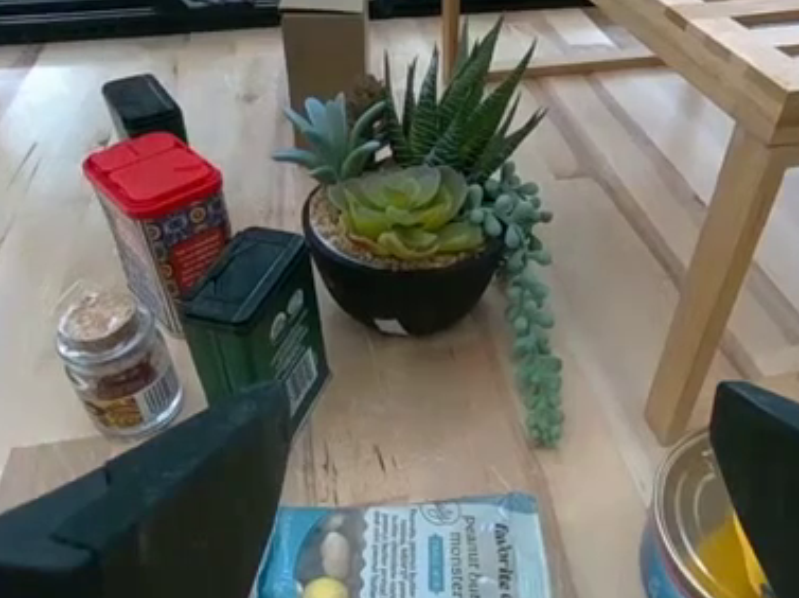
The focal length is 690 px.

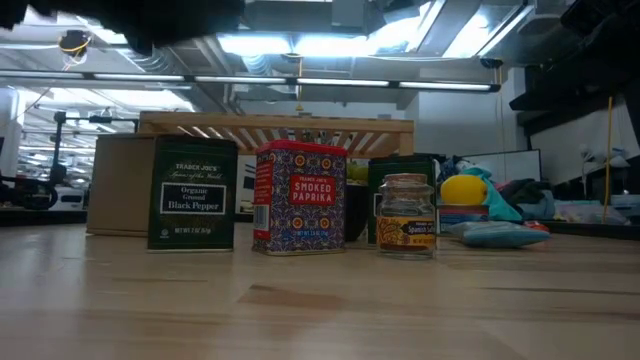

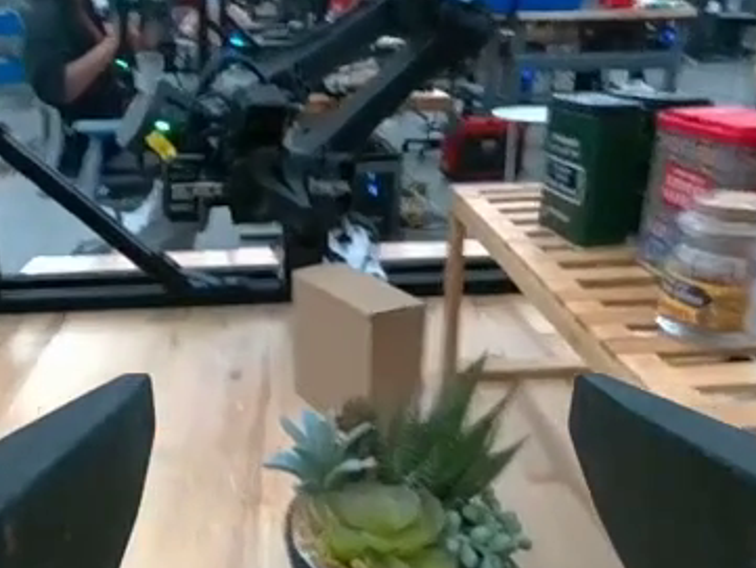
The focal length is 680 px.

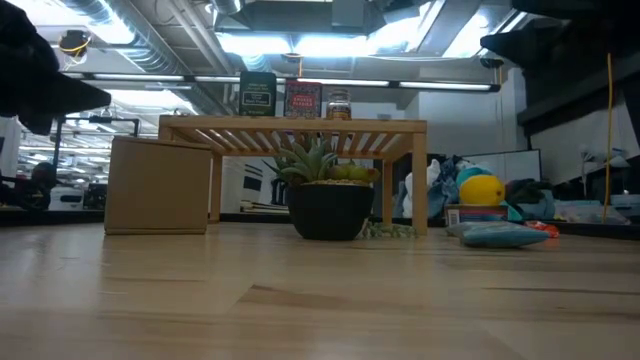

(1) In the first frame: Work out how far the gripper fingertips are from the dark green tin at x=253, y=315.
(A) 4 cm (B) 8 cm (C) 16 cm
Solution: C
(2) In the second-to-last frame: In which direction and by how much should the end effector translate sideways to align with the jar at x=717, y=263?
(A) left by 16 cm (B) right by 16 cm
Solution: B
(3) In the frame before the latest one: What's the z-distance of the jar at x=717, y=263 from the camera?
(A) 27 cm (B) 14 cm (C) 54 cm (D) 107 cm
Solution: A
